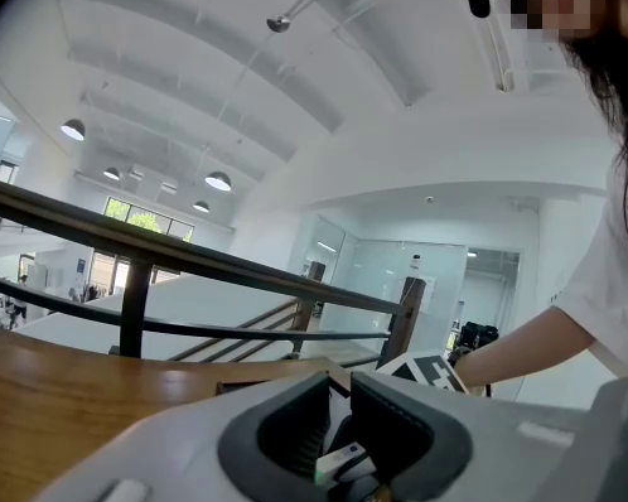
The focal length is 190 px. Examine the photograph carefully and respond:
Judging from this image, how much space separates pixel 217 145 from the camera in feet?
13.256

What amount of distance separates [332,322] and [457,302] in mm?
2498

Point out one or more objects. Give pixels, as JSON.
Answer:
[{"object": "package", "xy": [344, 461]}]

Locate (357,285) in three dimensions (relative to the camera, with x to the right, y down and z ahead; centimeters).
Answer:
(95.3, 75.9, 405.3)

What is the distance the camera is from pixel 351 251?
4355 millimetres

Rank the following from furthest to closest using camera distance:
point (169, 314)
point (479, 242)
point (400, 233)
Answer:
point (400, 233), point (479, 242), point (169, 314)

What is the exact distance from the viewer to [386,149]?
6.942ft

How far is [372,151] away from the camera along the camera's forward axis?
229.0 centimetres

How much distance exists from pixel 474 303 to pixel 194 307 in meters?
5.443

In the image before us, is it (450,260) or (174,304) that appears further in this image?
(450,260)

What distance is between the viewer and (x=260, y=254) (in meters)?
4.157

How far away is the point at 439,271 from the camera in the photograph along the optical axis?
9.408 ft

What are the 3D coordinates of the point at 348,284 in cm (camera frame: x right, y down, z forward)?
(78.7, 76.1, 423.9)

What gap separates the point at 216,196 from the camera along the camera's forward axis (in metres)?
5.420

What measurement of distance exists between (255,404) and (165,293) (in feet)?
6.632

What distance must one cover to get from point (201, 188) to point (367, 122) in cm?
487.8

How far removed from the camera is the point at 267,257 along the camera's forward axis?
3.868 meters

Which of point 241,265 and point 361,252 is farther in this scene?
point 361,252
